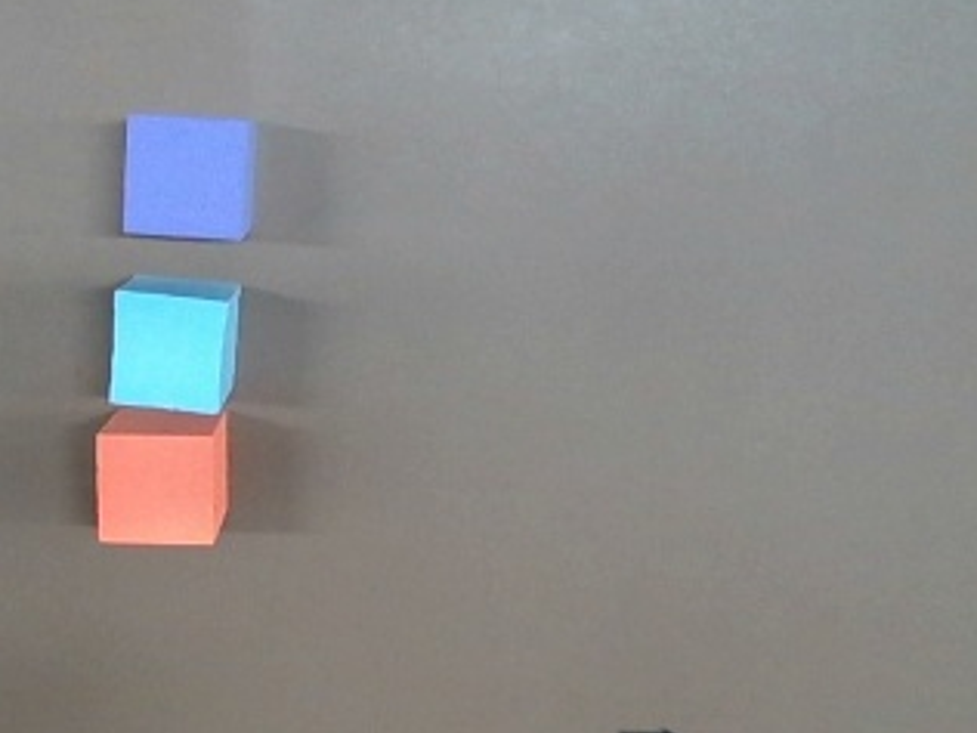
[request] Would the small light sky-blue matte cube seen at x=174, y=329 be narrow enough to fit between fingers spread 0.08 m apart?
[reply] yes
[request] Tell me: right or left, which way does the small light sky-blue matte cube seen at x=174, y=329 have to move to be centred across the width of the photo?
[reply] right
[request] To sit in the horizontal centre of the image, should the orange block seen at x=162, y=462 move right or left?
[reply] right
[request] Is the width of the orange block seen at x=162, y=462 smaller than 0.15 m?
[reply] yes
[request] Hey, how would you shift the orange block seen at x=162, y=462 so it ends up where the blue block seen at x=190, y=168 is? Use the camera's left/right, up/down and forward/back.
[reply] right by 0.019 m, up by 0.151 m, back by 0.032 m
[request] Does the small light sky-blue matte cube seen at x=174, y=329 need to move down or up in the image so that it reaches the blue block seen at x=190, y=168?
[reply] up
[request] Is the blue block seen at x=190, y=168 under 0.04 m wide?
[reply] no
